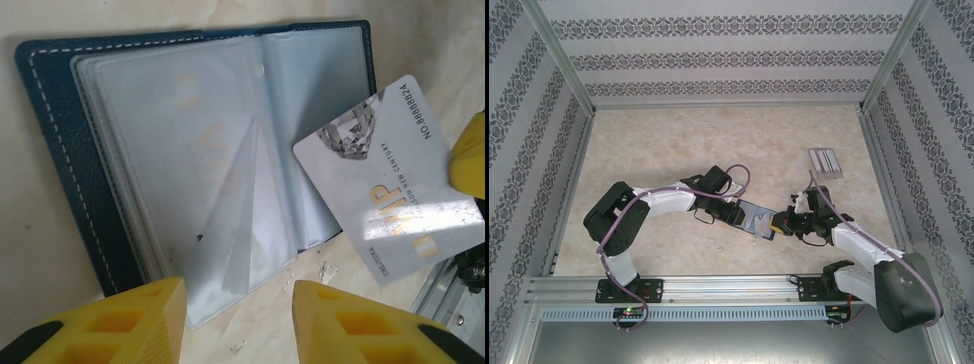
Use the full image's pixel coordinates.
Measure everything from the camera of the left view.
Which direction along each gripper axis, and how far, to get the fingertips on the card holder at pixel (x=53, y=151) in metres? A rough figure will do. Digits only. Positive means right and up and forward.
-0.05, 0.04, 0.01
